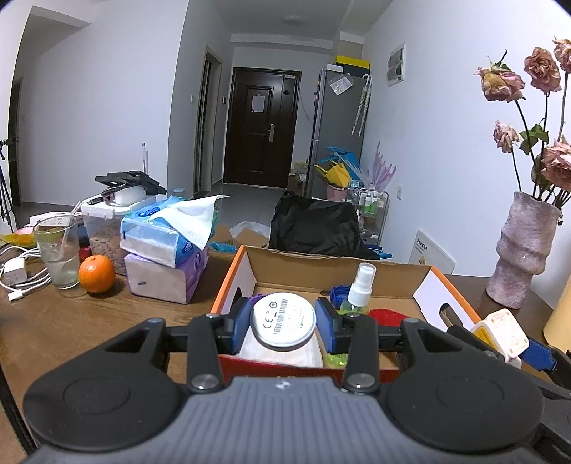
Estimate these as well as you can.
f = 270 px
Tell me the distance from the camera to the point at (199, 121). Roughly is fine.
about 3.2 m
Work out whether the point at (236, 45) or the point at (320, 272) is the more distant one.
the point at (236, 45)
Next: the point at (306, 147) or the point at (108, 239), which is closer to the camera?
the point at (108, 239)
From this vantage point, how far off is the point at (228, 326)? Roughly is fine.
about 0.1 m
